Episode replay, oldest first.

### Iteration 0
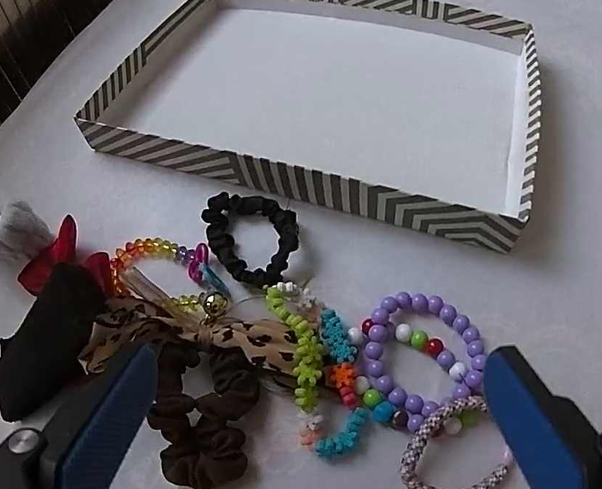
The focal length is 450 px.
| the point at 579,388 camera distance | 20.5 cm |

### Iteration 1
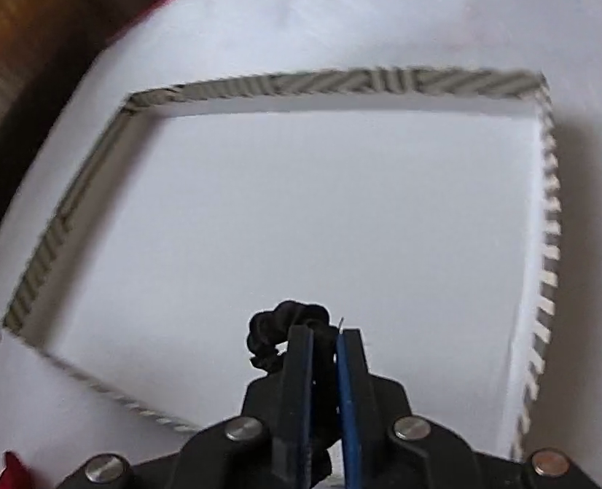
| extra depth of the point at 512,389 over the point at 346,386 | 8.2 cm |
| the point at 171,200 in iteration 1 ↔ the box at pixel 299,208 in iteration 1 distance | 10.5 cm |
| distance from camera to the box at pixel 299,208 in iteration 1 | 27.0 cm |
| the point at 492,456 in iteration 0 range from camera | 19.4 cm |
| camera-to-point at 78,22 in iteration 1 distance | 54.7 cm |
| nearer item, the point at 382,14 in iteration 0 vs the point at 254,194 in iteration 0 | the point at 254,194 in iteration 0 |
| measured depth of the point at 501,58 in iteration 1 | 25.7 cm |
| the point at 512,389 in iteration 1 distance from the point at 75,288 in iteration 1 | 29.8 cm |
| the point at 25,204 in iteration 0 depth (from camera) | 26.5 cm |
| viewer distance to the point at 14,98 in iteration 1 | 48.4 cm |
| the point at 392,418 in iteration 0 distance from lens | 20.8 cm |
